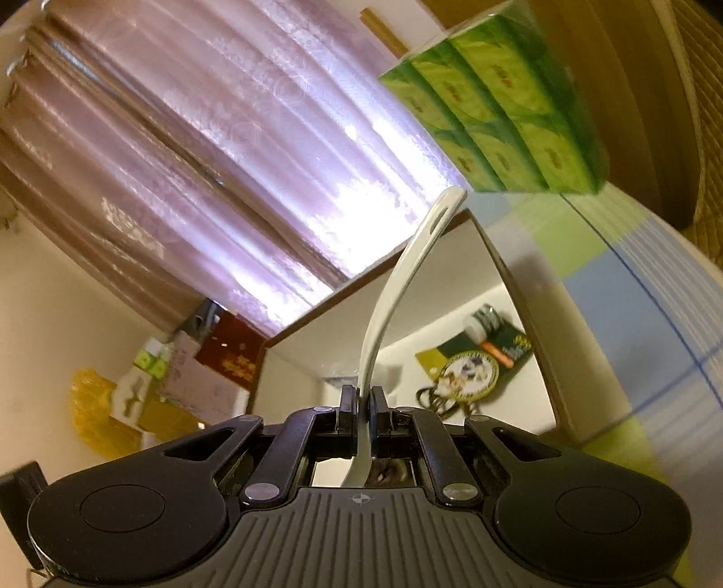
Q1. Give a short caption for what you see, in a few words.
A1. Gripper holding a white utensil above a box

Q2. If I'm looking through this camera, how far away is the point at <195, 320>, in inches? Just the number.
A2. 58.4

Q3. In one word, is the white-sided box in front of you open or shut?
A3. Open

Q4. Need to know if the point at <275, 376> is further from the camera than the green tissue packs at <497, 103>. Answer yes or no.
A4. Yes.

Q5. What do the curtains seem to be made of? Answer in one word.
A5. Fabric

